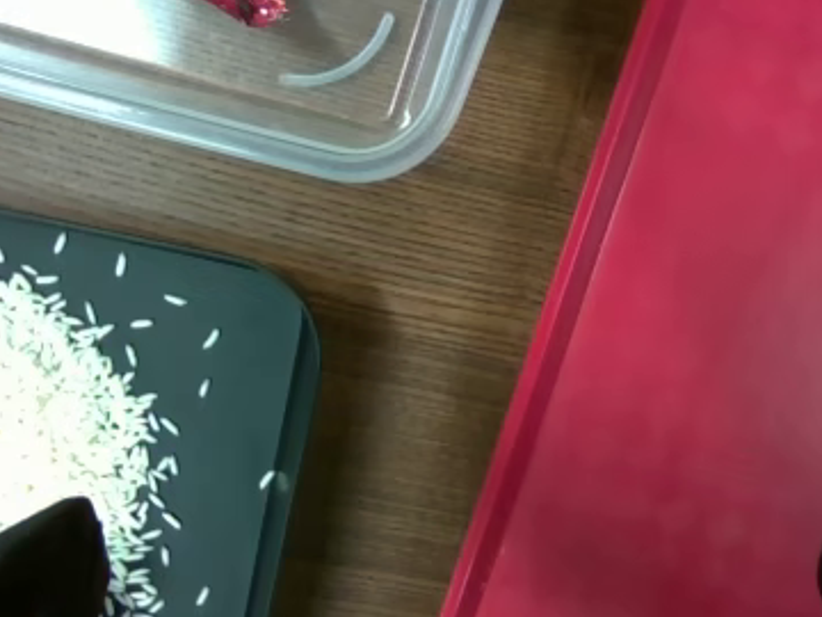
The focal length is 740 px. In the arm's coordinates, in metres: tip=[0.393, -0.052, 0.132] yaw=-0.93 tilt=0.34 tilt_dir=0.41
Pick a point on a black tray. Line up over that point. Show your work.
Black tray: at (247, 423)
Going straight down, the gripper lands at: (430, 323)
Error right in the image ~ -0.058 m
Error up in the image ~ -0.031 m
Image right, in the arm's axes = (cos(yaw), sin(yaw)) = (cos(-0.93), sin(-0.93)) = (0.598, -0.802)
Image up, in the arm's axes = (-sin(yaw), cos(yaw)) = (0.802, 0.598)
Move = error right * image right + error up * image up = -0.058 * (0.598, -0.802) + (-0.031) * (0.802, 0.598) = (-0.060, 0.028) m
Goal = tip + move = (0.393, -0.052) + (-0.060, 0.028) = (0.333, -0.024) m
Distance to move = sqrt((-0.060)**2 + 0.028**2) = 0.066 m
Already lined up (within 0.02 m)? 0.066 >= 0.02, so no
